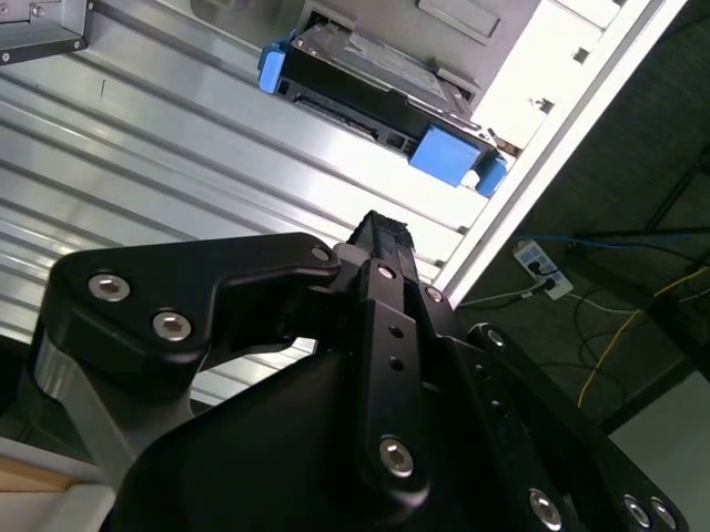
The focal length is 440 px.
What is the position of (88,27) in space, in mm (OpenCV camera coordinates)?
(-191, -170, 313)

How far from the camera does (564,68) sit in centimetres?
32.0

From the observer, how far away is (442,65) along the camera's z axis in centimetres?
31.1

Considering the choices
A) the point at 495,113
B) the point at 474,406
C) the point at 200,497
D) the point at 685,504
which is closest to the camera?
the point at 200,497

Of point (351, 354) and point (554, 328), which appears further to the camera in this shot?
point (554, 328)

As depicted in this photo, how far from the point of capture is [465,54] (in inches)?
12.15

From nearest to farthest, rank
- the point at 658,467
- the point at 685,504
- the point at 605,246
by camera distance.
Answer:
the point at 605,246
the point at 685,504
the point at 658,467

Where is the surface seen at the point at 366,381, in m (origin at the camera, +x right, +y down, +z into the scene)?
(0.002, 0.021, 0.077)

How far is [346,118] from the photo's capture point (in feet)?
0.642

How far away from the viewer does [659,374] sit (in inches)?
61.46

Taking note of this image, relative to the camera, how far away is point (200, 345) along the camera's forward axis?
7.3 centimetres

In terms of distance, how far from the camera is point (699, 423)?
142.5 centimetres

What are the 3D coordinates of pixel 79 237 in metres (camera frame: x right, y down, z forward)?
(-0.260, -0.024, 0.414)

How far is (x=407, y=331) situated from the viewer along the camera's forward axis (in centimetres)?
9.8

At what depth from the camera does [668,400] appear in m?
1.540

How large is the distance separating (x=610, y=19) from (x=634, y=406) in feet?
5.676

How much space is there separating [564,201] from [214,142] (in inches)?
44.57

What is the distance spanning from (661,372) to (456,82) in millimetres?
1718

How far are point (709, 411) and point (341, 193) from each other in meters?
1.647

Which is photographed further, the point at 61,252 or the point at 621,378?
the point at 621,378

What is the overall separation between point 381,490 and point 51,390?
0.199 feet

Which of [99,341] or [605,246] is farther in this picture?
[605,246]

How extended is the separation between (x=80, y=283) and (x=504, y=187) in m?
0.352
